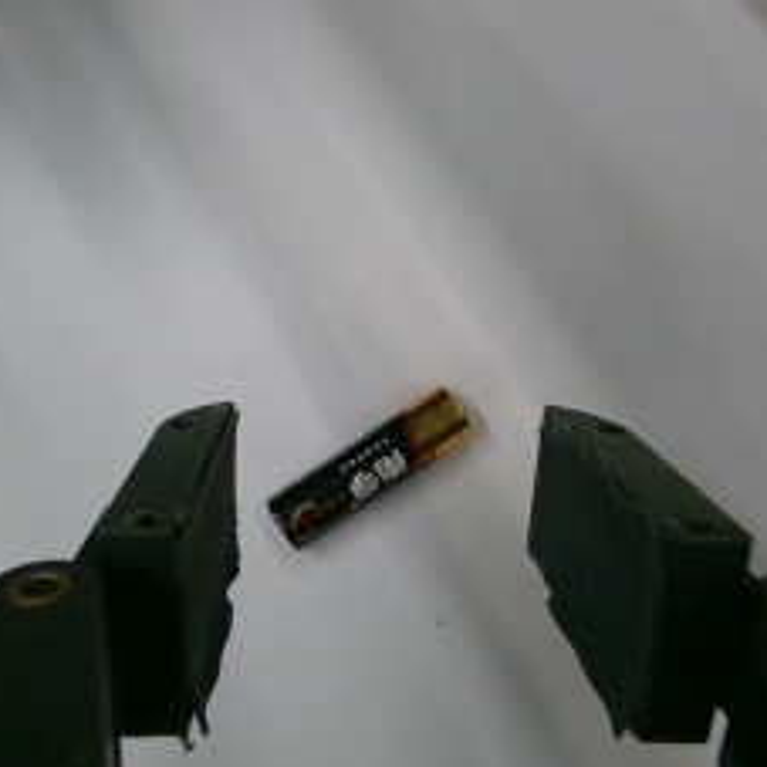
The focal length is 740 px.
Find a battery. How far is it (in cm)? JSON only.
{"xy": [427, 430], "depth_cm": 16.6}
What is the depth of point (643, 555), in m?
0.073
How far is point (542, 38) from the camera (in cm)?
20.4
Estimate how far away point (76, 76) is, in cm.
23.4
